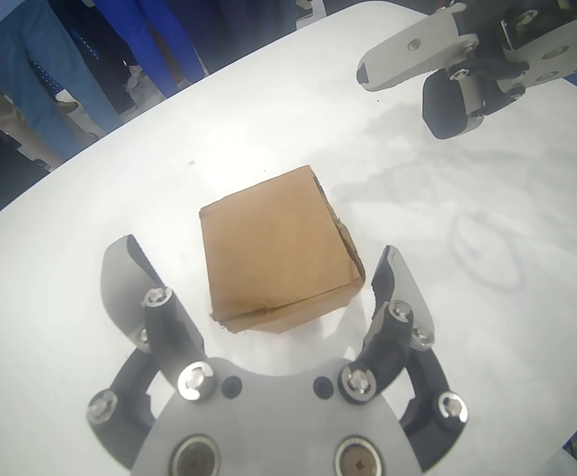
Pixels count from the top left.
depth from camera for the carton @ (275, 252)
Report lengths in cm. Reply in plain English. 12.3 centimeters from the camera.
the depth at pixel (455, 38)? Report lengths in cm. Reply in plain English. Its depth is about 8.8 centimeters.
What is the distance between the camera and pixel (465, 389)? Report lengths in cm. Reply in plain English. It's about 14.0 centimeters away.
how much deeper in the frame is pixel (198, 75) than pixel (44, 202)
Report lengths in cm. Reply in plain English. Around 112.5 centimeters deeper.
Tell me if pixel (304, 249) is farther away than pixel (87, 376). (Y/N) N
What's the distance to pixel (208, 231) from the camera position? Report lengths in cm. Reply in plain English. Approximately 13.9 centimeters.
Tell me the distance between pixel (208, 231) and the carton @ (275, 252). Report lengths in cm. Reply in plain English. Roughly 4.8 centimeters.
